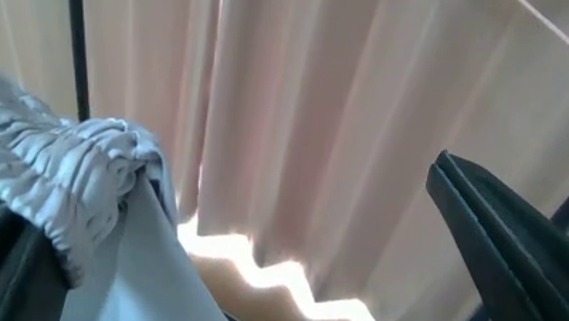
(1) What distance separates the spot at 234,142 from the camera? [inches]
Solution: 42.9 in.
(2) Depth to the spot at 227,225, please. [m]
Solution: 1.253 m.
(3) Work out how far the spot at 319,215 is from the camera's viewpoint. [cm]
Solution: Its depth is about 109.1 cm.
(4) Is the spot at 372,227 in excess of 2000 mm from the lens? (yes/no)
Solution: No.
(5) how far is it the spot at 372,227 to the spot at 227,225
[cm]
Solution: 40.4 cm
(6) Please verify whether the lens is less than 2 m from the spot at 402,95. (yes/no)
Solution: Yes.
